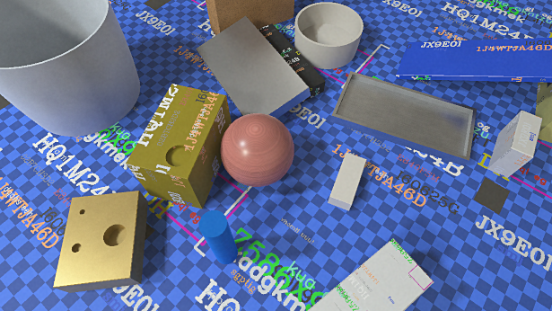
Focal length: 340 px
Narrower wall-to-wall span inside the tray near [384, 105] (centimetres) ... 7 cm
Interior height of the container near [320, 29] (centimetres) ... 3 cm
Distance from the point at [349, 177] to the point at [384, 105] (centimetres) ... 11 cm
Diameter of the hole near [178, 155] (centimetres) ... 2 cm
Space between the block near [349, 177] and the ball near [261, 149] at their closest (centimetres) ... 5 cm
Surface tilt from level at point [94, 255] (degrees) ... 0°
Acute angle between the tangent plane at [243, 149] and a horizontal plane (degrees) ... 35°
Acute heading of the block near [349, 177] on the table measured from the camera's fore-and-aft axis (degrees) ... 23°
